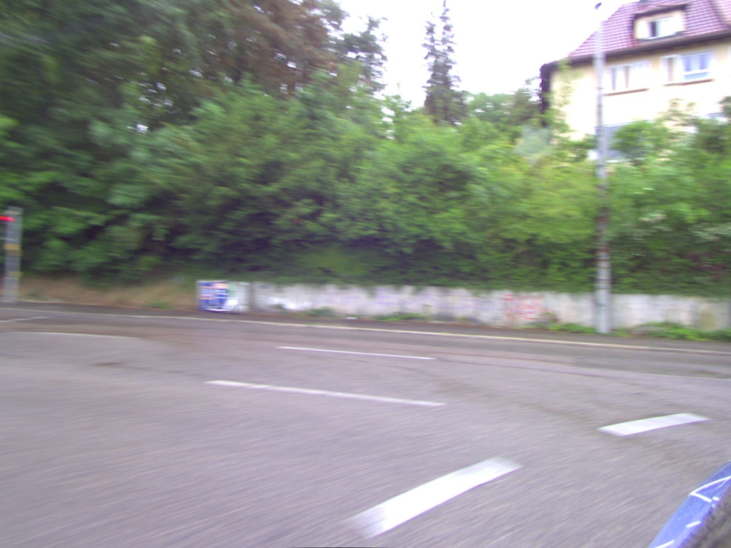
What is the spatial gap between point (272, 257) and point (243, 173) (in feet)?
12.4

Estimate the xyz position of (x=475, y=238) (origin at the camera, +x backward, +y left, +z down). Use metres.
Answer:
(-13.94, -3.32, -1.03)

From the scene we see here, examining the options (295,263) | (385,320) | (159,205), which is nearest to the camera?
(385,320)

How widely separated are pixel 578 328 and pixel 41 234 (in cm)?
1947

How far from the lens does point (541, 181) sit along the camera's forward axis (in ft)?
52.2

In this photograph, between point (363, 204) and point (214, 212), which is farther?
point (214, 212)

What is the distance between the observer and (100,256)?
1643 cm

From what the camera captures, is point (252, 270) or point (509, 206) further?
point (252, 270)

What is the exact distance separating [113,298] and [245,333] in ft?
29.2

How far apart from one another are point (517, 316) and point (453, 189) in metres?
4.25

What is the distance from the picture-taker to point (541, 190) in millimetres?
13284

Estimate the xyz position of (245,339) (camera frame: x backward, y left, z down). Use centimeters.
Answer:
(-971, 261, 136)

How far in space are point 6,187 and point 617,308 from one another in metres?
20.5

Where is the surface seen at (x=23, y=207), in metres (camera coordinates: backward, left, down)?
(-15.99, 12.57, -2.35)

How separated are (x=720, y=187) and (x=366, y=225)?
941 centimetres

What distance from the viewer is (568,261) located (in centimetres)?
1426

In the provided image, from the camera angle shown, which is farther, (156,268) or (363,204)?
(156,268)

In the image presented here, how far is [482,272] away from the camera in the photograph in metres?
14.8

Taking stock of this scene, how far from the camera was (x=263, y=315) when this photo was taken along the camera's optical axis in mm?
15111

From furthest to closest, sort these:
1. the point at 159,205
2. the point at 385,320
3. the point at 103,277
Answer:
the point at 159,205 > the point at 103,277 > the point at 385,320

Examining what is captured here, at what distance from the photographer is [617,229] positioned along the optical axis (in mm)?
13103

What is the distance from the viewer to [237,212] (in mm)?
14384

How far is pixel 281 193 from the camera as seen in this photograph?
1493 centimetres
